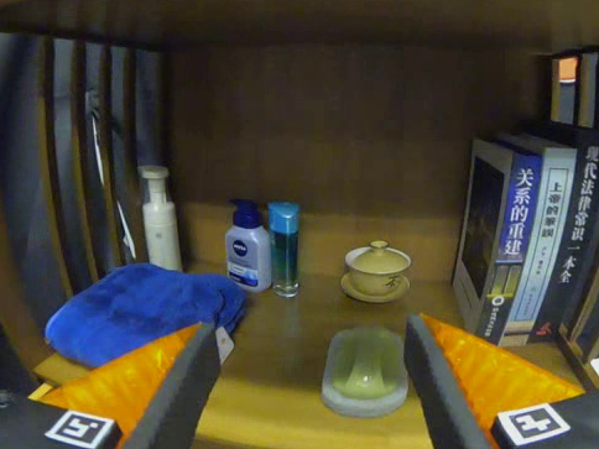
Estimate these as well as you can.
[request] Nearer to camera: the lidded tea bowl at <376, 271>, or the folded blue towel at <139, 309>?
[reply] folded blue towel
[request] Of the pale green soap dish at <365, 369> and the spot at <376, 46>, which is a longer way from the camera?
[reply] spot at <376, 46>
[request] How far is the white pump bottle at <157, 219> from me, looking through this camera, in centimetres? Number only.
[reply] 52.9
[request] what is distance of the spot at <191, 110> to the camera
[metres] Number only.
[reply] 0.569
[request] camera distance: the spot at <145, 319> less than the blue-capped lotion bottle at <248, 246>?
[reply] yes
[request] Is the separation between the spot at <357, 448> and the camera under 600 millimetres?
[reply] yes
